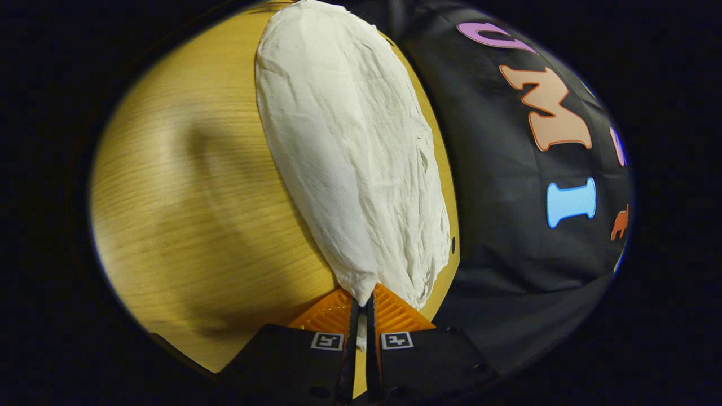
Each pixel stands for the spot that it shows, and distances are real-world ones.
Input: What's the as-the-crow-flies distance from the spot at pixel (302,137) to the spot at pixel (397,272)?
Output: Somewhere around 146 mm.
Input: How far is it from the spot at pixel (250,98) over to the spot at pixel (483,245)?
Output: Looks like 750 mm.
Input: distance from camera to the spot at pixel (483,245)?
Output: That's 554 mm.
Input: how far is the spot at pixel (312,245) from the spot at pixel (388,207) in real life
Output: ~82 mm
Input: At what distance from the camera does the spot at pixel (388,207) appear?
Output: Estimated at 164 mm.
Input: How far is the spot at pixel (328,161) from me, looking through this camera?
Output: It's 107 mm away.
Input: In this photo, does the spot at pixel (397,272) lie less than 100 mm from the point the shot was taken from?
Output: No.
